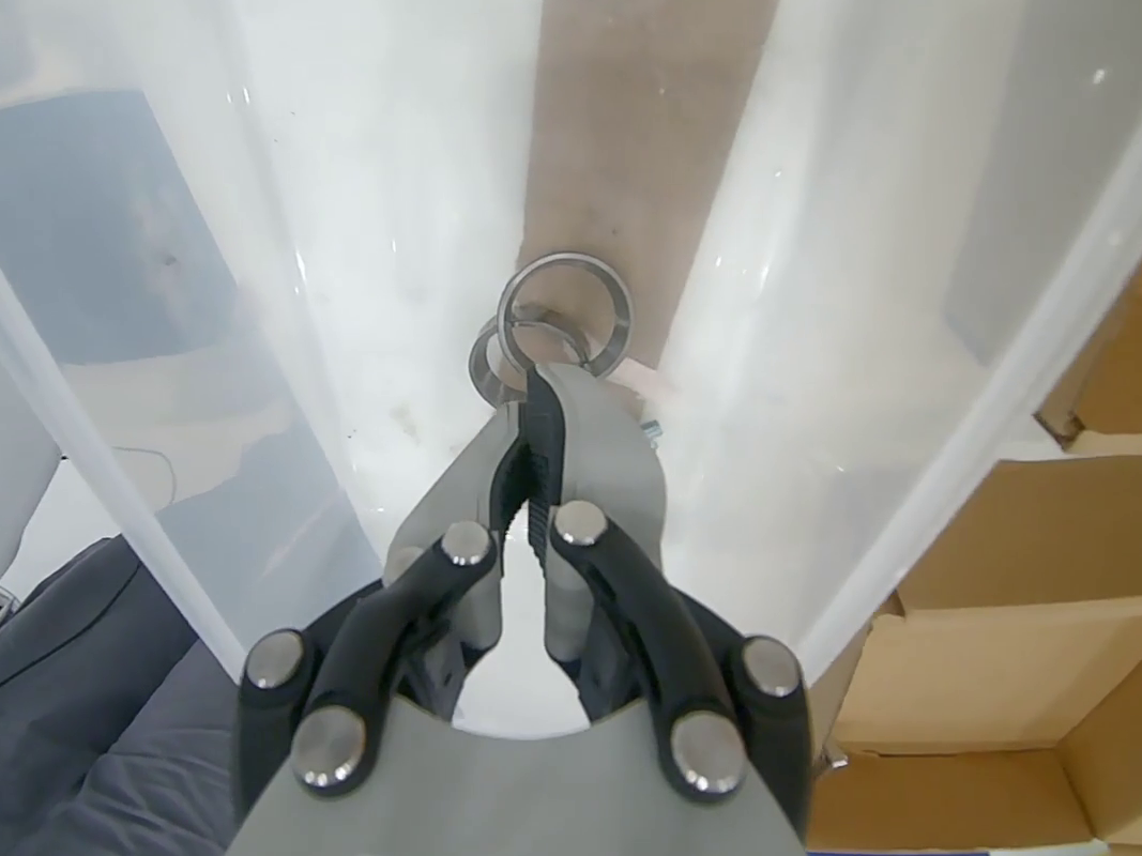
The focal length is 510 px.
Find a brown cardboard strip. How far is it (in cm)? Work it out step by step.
Position in the image: (640, 126)
Edges: (531, 142), (721, 178)
Apparent span = √((721 − 531)² + (178 − 142)²) = 193 px
Real span ≈ 6.0 cm
Distance = focal length × real span / apparent span = 510 × 6.0 / 193 = 15.9 cm
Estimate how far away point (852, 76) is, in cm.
13.6
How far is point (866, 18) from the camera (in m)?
0.127
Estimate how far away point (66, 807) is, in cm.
46.0
